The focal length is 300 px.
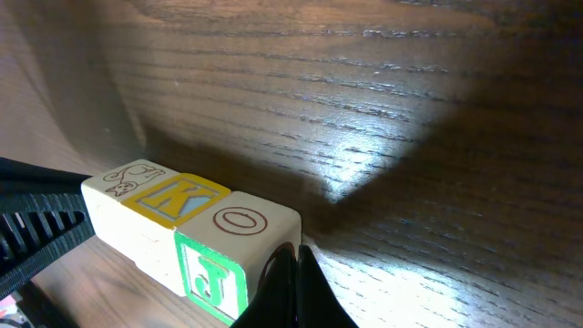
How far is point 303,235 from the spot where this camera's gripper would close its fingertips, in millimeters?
13

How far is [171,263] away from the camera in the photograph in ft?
0.33

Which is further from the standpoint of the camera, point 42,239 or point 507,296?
point 42,239

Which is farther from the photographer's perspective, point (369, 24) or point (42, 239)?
point (42, 239)

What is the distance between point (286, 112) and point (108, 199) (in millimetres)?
77

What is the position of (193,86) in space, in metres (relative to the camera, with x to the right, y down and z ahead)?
(-0.035, -0.028, 0.107)

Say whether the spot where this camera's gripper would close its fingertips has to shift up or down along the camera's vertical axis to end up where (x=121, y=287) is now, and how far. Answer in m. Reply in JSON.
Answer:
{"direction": "down", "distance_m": 0.063}

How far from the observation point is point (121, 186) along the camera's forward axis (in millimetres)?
117

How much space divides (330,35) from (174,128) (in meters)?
0.08

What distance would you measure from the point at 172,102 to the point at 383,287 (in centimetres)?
10.1

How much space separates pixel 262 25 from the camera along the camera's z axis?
0.273ft

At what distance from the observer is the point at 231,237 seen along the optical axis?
0.294ft

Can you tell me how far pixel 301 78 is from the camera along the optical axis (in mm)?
83

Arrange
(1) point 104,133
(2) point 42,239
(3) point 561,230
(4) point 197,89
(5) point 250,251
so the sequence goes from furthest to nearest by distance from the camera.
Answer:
(1) point 104,133 > (2) point 42,239 > (4) point 197,89 > (5) point 250,251 > (3) point 561,230

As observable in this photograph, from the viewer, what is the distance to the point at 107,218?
0.383ft

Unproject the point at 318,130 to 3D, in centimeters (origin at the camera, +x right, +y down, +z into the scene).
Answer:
(0.8, -0.9, 8.5)

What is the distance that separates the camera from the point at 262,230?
0.304 ft

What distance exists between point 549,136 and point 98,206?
14.3 centimetres

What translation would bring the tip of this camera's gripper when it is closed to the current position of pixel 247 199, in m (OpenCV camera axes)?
(-0.015, -0.022, 0.011)

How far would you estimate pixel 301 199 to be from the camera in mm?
97

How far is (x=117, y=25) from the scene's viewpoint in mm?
120

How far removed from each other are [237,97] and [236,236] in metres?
0.04

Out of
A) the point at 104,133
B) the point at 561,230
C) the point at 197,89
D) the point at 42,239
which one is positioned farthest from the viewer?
the point at 104,133

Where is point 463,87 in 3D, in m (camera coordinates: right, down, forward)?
(0.037, -0.016, 0.062)

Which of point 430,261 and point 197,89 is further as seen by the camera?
point 197,89

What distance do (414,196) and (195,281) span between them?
0.07 m

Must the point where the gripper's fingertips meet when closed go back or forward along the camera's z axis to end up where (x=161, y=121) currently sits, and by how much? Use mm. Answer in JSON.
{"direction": "forward", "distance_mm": 30}
